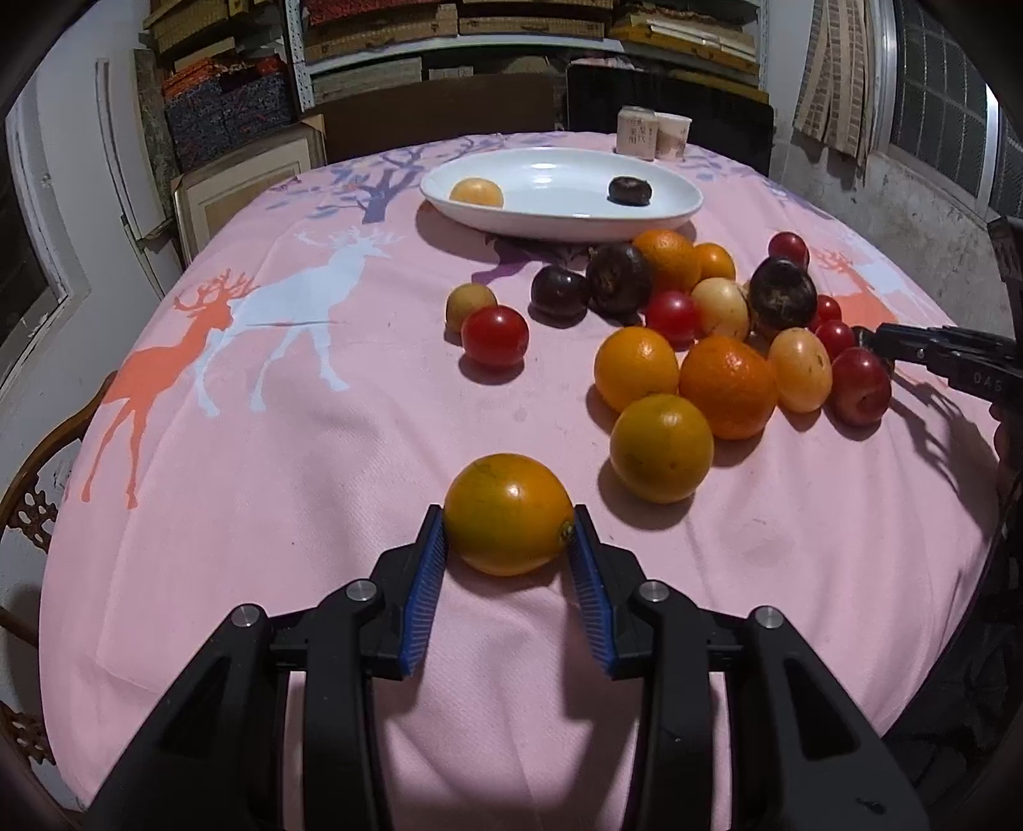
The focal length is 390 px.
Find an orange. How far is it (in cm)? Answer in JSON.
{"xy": [508, 525], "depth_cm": 10.0}
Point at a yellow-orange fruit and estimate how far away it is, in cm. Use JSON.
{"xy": [476, 192], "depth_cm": 26.6}
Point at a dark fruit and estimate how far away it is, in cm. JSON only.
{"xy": [630, 189], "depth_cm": 31.3}
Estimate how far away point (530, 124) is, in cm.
112.8
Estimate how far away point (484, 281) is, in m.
0.238
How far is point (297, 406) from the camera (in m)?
0.170
